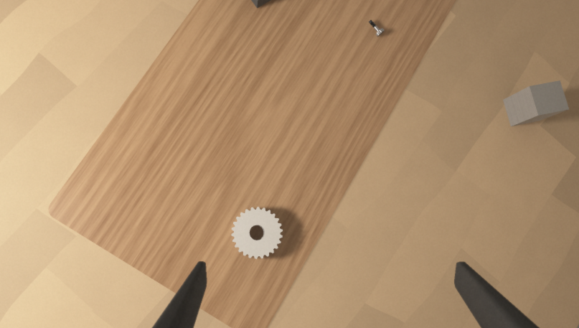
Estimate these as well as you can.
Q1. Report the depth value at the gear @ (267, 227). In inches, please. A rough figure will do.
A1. about 16 in

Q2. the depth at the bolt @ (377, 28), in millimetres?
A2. about 461 mm

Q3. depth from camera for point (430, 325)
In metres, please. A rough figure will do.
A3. about 0.42 m

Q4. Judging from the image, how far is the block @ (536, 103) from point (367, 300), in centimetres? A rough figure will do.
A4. about 25 cm

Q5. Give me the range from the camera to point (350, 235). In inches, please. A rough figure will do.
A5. about 17 in

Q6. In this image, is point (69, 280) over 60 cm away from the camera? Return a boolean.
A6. false

